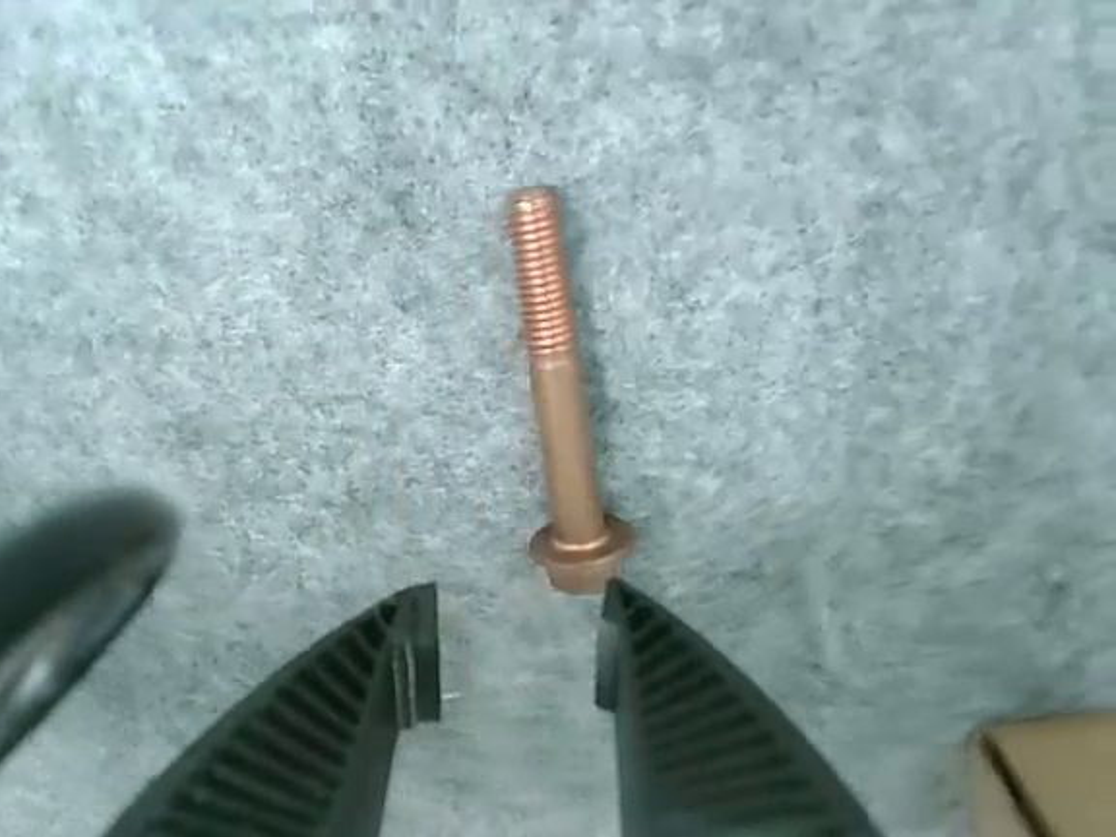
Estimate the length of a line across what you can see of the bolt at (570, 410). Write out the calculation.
Physical span ≈ 7.7 cm
Edges: (554, 191), (585, 592)
Span in the image = √((585 − 554)² + (592 − 191)²) = 402 px
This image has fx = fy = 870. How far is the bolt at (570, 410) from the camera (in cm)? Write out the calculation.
Distance from the camera = focal length × physical span ÷ span in the image = 870 × 7.7 ÷ 402 = 16.7 cm
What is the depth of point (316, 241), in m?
0.158
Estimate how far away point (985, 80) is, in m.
0.137
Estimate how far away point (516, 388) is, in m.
0.167
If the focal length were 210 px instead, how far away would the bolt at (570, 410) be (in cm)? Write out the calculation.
Distance from the camera = focal length × physical span ÷ span in the image = 210 × 7.7 ÷ 402 = 4.0 cm
